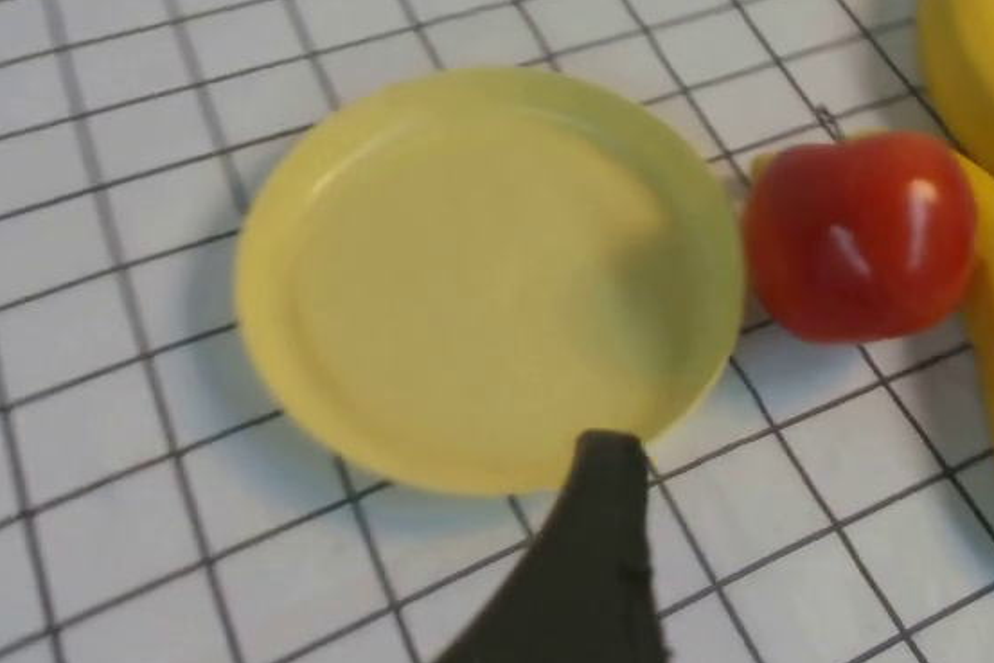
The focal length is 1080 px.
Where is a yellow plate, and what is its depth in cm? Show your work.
Pixel: (489, 261)
Edges: (270, 389), (705, 167)
Size in the image = √((705 - 270)² + (389 - 167)²) = 488 px
Real size ≈ 18.2 cm
Depth = focal length × real size / size in the image = 1080 × 18.2 / 488 = 40.3 cm
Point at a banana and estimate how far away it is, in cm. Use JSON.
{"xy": [993, 97], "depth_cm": 43.0}
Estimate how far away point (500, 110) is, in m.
0.448
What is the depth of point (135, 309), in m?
0.397
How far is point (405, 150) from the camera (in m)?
0.438
